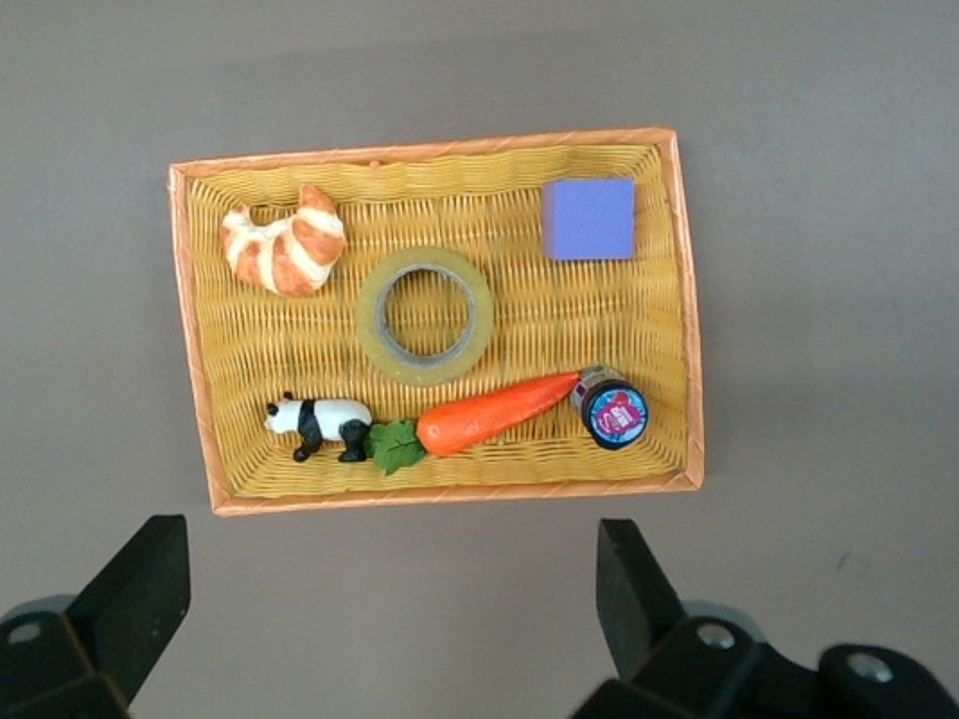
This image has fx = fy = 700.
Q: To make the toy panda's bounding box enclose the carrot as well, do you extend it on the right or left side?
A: Right
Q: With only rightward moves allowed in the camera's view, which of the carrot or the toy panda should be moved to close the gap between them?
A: The toy panda
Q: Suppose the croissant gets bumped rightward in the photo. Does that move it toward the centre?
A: Yes
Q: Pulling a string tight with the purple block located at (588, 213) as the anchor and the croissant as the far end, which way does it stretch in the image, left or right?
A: Left
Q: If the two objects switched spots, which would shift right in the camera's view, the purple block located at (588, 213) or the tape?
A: The tape
